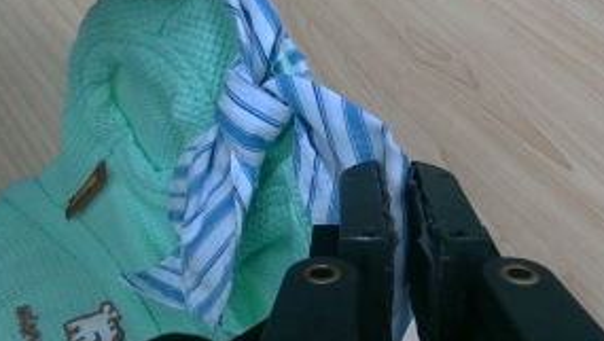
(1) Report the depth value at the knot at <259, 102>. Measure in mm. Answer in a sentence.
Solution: The knot at <259, 102> sits about 102 millimeters away.
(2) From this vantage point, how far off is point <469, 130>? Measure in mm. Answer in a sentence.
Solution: That's 255 millimeters.
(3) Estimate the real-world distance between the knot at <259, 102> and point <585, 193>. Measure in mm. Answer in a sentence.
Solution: The distance is about 214 millimeters.
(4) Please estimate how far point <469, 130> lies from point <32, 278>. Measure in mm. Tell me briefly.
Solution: 228 millimeters or so.
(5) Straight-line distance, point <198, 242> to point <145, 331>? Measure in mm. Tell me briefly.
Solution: Just about 115 millimeters.
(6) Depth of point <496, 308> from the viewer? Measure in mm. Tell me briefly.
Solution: Around 60 millimeters.
